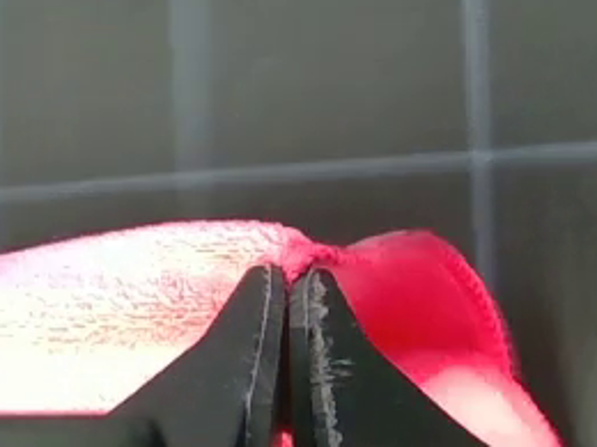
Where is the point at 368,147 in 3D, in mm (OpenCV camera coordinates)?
(22, -24, 284)

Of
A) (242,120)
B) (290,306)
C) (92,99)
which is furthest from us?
(92,99)

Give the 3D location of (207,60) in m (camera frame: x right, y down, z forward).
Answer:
(-0.032, -0.058, 0.316)

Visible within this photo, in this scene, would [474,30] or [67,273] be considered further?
[474,30]

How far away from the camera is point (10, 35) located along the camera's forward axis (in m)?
0.366

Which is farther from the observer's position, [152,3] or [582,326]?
[152,3]

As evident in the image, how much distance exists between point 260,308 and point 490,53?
165 millimetres

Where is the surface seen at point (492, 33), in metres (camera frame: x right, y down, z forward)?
(0.057, -0.057, 0.264)

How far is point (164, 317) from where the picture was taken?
199 mm

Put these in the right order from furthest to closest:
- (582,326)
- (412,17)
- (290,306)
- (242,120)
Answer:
(242,120)
(412,17)
(582,326)
(290,306)

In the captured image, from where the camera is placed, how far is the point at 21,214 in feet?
1.187

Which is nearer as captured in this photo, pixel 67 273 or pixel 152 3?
pixel 67 273

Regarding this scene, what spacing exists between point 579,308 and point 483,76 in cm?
7.3

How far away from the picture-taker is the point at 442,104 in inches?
10.70

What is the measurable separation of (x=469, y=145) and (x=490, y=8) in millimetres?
41

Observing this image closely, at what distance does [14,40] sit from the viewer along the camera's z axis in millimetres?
364

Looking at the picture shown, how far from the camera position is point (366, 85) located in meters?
0.284

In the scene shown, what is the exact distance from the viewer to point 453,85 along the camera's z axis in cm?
27.0

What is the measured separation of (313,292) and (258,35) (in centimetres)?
18.7

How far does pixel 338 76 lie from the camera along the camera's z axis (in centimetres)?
29.0

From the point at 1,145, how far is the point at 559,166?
0.227 metres

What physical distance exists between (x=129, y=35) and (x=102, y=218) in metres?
0.070

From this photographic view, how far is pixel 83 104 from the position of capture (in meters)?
0.345
